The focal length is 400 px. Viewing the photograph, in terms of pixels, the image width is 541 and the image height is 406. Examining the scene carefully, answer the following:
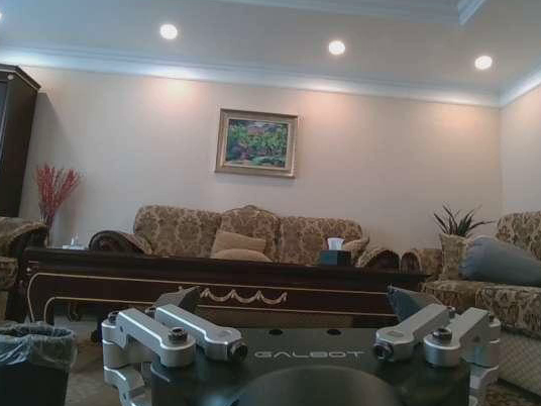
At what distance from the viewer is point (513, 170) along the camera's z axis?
395.9cm

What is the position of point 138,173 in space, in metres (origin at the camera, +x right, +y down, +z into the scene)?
(-1.281, -0.289, 3.863)

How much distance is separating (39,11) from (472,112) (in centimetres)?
431.0

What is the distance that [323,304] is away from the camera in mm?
1689

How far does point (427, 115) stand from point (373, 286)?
302.6 centimetres

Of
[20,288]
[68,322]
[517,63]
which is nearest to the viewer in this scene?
[20,288]

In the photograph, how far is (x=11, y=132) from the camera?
3524mm

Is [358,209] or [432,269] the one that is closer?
[432,269]

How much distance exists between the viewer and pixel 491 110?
13.867 feet

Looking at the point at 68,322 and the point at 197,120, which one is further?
the point at 197,120

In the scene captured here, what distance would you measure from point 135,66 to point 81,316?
248.6 cm

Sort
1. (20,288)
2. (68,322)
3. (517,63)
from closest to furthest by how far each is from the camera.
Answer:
(20,288) → (68,322) → (517,63)

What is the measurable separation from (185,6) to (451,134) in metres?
2.91

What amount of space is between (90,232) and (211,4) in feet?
7.55

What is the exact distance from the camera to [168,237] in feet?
11.33

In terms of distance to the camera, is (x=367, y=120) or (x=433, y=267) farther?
(x=367, y=120)

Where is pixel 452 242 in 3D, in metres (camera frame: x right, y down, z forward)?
(1.214, 0.266, 2.608)

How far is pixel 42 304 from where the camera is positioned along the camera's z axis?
1.61 m

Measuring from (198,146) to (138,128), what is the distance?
2.023 ft

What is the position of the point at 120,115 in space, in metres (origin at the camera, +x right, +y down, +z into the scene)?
(-1.489, -0.869, 3.941)

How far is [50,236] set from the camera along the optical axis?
11.883ft

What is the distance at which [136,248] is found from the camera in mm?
2889

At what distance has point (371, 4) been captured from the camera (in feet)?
10.35
